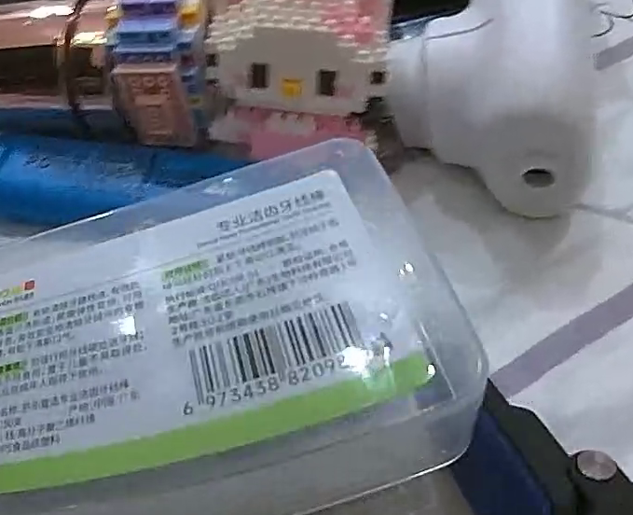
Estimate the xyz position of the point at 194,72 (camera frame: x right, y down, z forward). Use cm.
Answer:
(-2.8, -4.4, 12.9)

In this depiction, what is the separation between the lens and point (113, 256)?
0.096 m

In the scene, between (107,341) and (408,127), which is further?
(408,127)

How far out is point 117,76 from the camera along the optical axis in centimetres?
13.1

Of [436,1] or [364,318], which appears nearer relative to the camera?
[364,318]

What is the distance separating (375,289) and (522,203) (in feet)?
0.218

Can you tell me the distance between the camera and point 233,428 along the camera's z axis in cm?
7.7

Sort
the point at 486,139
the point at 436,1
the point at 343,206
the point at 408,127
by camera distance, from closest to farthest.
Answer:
the point at 343,206 < the point at 486,139 < the point at 408,127 < the point at 436,1

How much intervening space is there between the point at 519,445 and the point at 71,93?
5.21 inches

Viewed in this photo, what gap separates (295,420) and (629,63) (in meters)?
0.169

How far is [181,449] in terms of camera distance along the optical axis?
7.6 cm

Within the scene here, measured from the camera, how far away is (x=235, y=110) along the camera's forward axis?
13.6 centimetres

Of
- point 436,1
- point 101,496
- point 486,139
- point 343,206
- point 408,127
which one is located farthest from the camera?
point 436,1

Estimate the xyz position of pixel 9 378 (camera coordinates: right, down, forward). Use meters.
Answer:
(-0.049, 0.021, 0.083)

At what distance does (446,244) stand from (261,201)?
57 millimetres

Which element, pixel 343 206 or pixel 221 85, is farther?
pixel 221 85

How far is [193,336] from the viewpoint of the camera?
0.278 feet

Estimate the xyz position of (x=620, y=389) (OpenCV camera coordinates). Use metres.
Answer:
(0.071, 0.031, 0.116)

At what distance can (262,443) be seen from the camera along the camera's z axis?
0.076 meters

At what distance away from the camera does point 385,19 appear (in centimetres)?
12.8

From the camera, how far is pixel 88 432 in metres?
0.077

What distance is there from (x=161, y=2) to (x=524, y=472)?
12.4 centimetres

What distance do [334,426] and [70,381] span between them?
4.1cm
